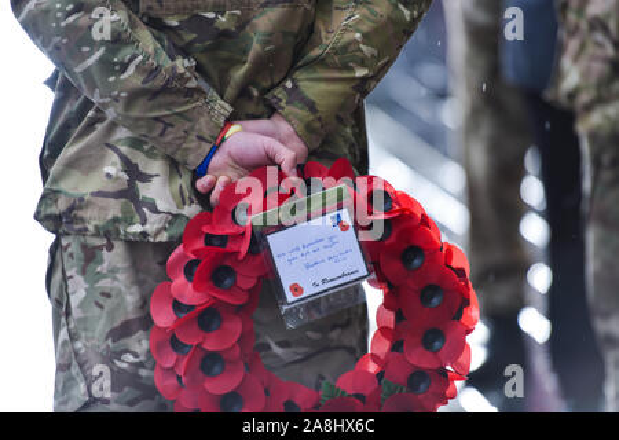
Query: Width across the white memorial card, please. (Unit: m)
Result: 0.11 m.
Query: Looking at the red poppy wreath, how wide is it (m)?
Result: 0.42 m.
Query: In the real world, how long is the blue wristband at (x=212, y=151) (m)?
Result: 0.08 m.
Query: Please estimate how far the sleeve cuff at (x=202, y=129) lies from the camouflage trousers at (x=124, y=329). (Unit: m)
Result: 0.28 m.
